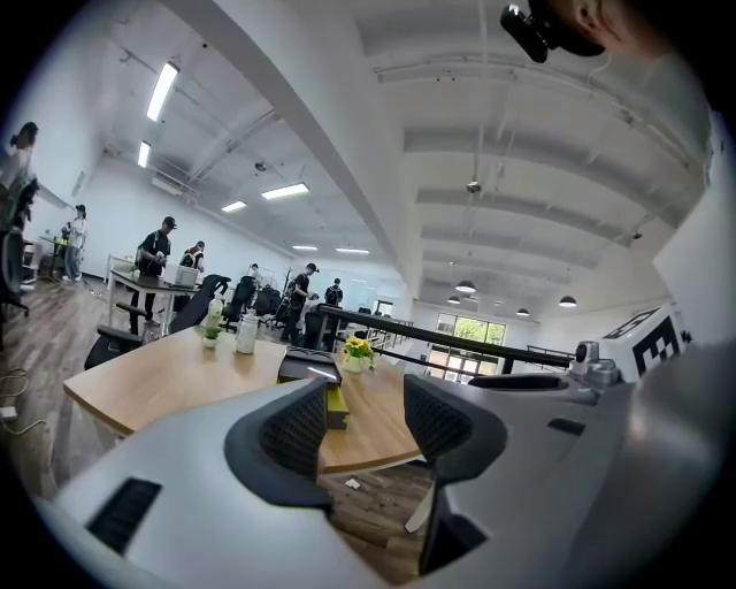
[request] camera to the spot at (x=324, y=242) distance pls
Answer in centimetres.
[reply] Approx. 618.2 centimetres.
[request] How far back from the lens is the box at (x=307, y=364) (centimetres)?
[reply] Approx. 60.7 centimetres.
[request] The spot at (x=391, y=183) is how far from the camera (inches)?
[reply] Approx. 85.1 inches.
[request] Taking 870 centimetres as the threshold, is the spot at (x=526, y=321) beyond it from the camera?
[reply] No.
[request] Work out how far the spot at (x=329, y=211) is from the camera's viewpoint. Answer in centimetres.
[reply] Approx. 458.3 centimetres.
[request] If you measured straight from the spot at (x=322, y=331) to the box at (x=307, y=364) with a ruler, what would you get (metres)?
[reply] Approx. 0.997 metres.
